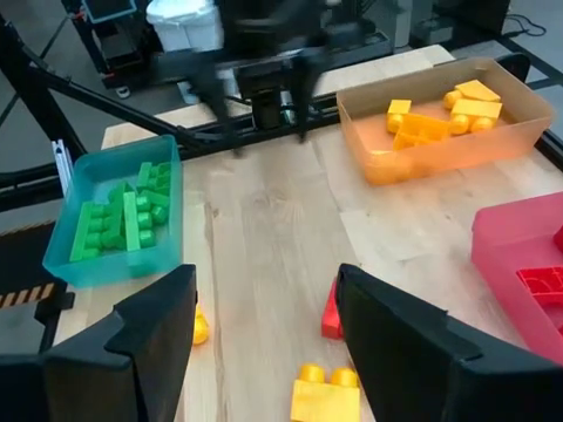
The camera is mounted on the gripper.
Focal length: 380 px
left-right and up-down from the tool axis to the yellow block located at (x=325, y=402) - right by 7 centimeters, down by 24 centimeters
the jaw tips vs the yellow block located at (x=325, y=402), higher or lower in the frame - higher
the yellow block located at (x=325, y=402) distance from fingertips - 30 centimeters
